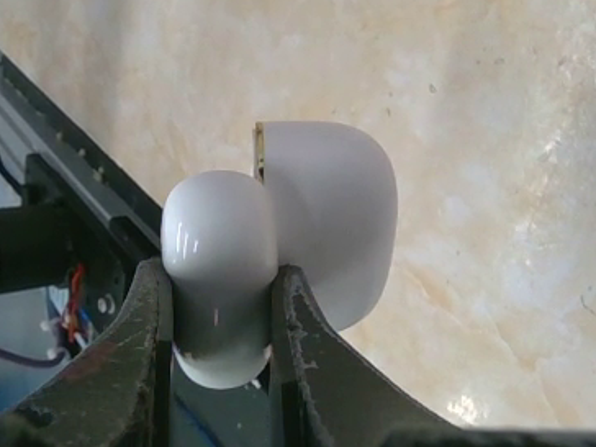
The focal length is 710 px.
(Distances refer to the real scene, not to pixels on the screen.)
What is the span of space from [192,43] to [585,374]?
251mm

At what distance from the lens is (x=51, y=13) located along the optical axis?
20.85 inches

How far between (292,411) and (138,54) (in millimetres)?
380

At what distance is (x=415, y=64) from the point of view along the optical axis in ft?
0.841

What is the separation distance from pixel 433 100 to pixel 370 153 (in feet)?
0.347

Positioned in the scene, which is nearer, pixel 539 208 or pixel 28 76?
pixel 539 208

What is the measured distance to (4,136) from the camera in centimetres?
65.4

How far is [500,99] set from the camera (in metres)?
0.231

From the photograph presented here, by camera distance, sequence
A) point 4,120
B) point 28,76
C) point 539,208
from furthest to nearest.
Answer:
point 4,120 → point 28,76 → point 539,208

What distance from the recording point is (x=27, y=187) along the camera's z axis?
56.7 cm

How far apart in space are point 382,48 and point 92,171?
318 mm

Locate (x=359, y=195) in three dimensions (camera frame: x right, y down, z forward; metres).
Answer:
(0.013, -0.006, 0.151)

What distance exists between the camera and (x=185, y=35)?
14.85 inches

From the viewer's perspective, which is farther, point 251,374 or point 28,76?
point 28,76

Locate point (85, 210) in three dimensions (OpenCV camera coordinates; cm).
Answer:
(-15.3, -1.0, 50.0)

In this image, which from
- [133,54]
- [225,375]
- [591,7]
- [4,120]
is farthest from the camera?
[4,120]

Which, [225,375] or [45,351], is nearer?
[225,375]

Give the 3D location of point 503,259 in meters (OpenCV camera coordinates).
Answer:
(0.067, 0.011, 0.239)

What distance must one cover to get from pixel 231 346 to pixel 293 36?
0.203 meters

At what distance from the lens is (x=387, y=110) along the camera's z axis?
10.64 inches

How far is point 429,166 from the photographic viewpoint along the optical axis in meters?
0.258

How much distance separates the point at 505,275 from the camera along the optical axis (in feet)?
0.787
